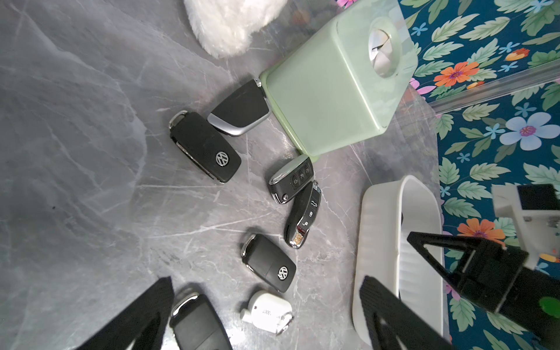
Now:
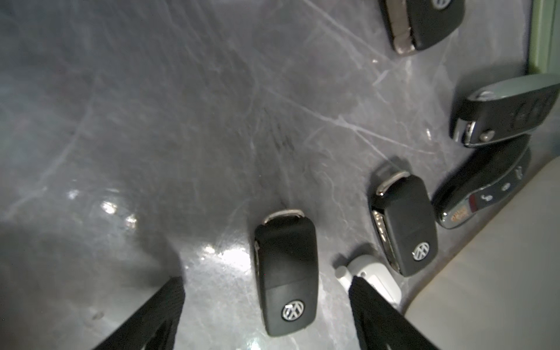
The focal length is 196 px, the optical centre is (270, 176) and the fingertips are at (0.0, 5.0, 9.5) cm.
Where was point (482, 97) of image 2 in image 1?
[274, 181]
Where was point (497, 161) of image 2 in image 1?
[302, 202]
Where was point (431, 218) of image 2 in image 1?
[279, 251]
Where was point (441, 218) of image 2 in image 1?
[290, 244]
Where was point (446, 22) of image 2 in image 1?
[231, 167]
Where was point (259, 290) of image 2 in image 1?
out of view
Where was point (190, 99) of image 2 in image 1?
[99, 269]
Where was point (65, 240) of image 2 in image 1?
out of view
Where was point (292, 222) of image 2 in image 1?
[191, 304]
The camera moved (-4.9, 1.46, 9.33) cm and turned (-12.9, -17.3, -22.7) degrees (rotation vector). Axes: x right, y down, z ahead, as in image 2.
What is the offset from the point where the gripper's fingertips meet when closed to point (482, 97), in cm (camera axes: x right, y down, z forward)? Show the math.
Match in image 1: (274, 181)
Lens distortion: small
With the camera's turn undone = (274, 181) rotated by (12.9, 17.3, 22.7) degrees = (341, 150)
Shift in x = 341 − 482 = -141 px
Pixels from centre = 341 − 270 = 71 px
Depth = (focal length × move right − pixels from centre × move ahead) ÷ shift = (196 × (-4.9) − 71 × 9.33) ÷ (-141) = (-960.4 − 662.43) ÷ (-141) = -1622.83 ÷ (-141) = 11.5 cm
Right of the camera ≈ 12.5 cm
Down from the camera ≈ -4.3 cm
Offset = (right, down, depth) − fingertips = (12.5, -4.3, 11.5) − (0.0, 5.0, 9.5) = (12.5, -9.3, 2.0) cm
Between the fingers? no
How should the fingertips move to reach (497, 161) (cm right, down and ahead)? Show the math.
Match in image 1: (302, 202)
Lens distortion: small
With the camera's turn undone = (302, 202) rotated by (12.9, 17.3, 22.7) degrees = (361, 182)
Shift in x = 361 − 497 = -136 px
Pixels from centre = 361 − 270 = 91 px
Depth = (focal length × move right − pixels from centre × move ahead) ÷ shift = (196 × (-4.9) − 91 × 9.33) ÷ (-136) = (-960.4 − 849.03) ÷ (-136) = -1809.43 ÷ (-136) = 13.3 cm
Right of the camera ≈ 15.5 cm
Down from the camera ≈ -0.9 cm
Offset = (right, down, depth) − fingertips = (15.5, -0.9, 13.3) − (0.0, 5.0, 9.5) = (15.5, -5.9, 3.8) cm
Between the fingers? no
